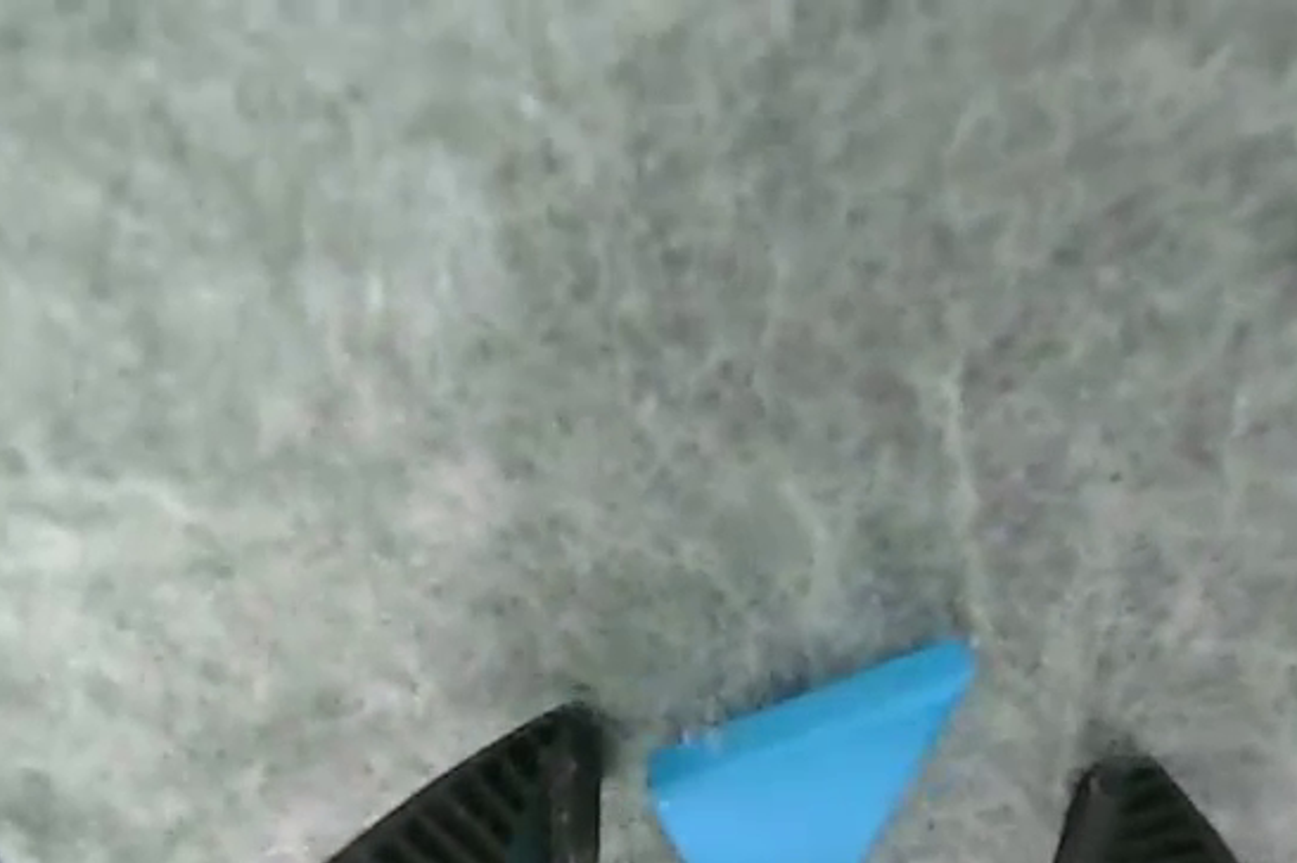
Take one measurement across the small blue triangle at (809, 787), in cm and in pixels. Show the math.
Physical size: about 2.0 cm
Endpoints: (710, 730), (880, 828)
Size in the image = sqrt((880 - 710)^2 + (828 - 730)^2) = 196 px
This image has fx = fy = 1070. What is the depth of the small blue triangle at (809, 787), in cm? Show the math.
Distance from the camera = focal length * physical size / size in the image = 1070 * 2.0 / 196 = 10.9 cm
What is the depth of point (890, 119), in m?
0.09
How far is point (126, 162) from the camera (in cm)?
9.6
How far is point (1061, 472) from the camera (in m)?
0.10
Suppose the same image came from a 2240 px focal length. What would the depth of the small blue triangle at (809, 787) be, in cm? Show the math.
Distance from the camera = focal length * physical size / size in the image = 2240 * 2.0 / 196 = 22.9 cm
